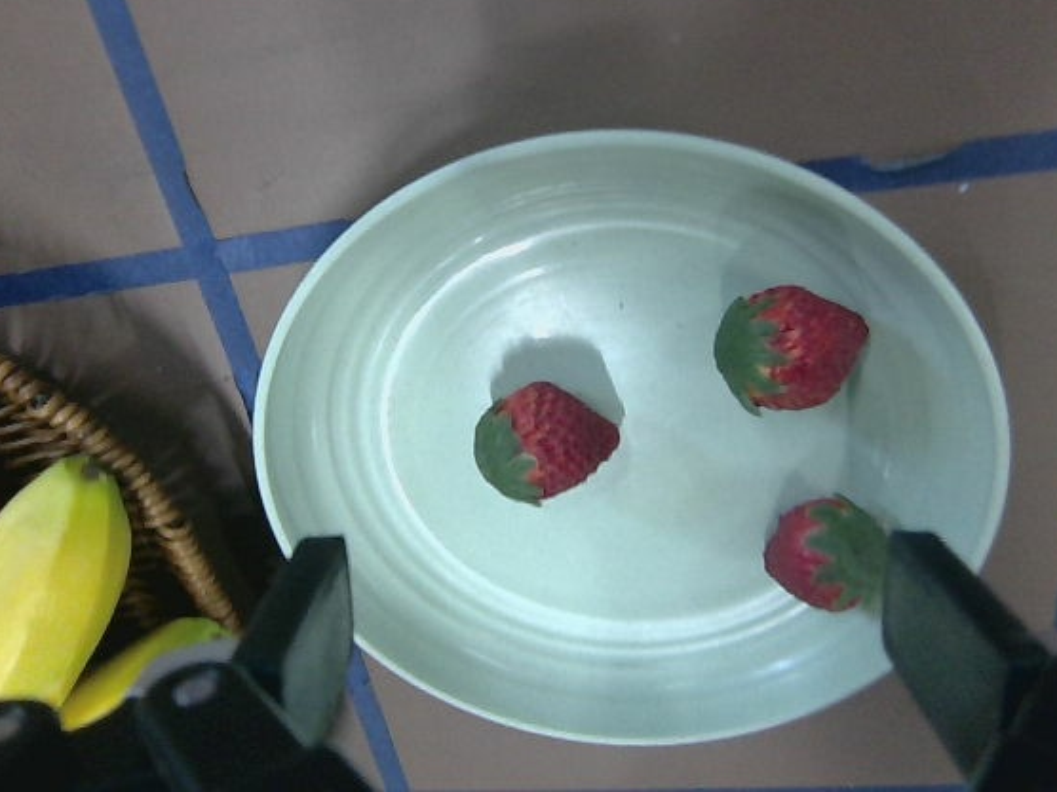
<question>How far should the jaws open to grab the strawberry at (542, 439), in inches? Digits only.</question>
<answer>1.2</answer>
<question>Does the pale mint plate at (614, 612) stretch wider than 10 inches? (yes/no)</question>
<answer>no</answer>
